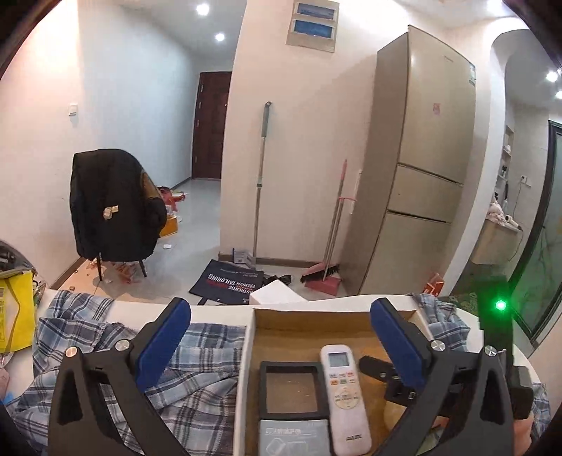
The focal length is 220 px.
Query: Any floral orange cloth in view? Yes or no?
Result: no
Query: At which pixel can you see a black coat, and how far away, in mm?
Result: (x=112, y=207), 912 millimeters
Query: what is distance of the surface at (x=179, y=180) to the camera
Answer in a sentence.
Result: The depth is 3409 millimeters.
